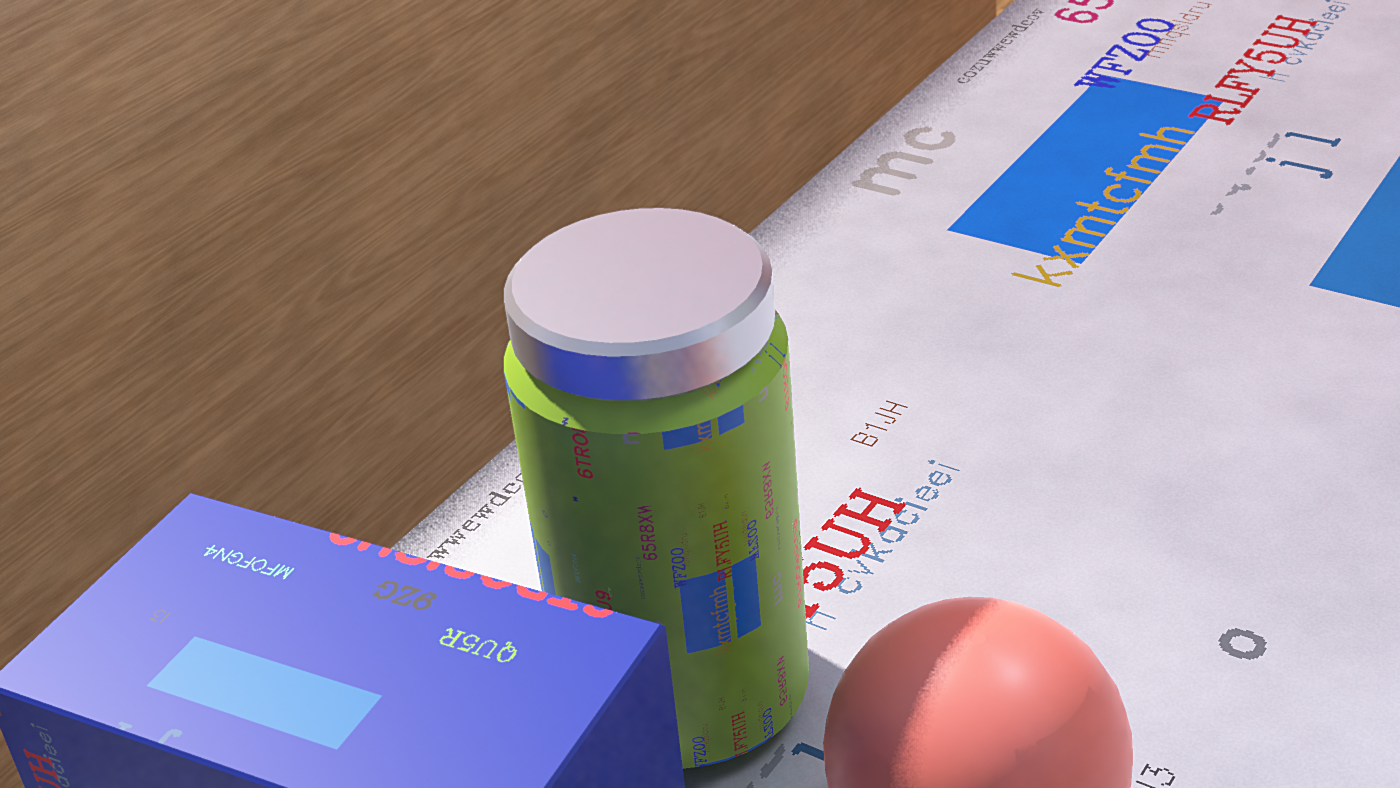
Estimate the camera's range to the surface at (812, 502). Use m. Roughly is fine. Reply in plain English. The surface at (812, 502) is at a depth of 0.54 m.
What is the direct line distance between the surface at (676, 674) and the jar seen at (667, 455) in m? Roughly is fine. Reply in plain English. The distance from the surface at (676, 674) to the jar seen at (667, 455) is 0.06 m.
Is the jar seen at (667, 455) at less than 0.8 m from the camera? yep
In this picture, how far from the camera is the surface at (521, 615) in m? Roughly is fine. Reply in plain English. Along the camera's viewing axis, the surface at (521, 615) is 0.38 m out.
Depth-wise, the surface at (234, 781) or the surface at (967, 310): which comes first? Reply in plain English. In this photo, of the surface at (234, 781) and the surface at (967, 310), the one closer to the camera is the surface at (234, 781).
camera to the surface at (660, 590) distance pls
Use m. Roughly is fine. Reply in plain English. From the lens, the surface at (660, 590) is about 0.42 m away.
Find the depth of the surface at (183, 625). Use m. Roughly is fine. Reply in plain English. The surface at (183, 625) has a depth from the camera of 0.39 m.
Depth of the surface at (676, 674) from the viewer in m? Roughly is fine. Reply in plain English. The image puts the surface at (676, 674) at a depth of 0.43 m.
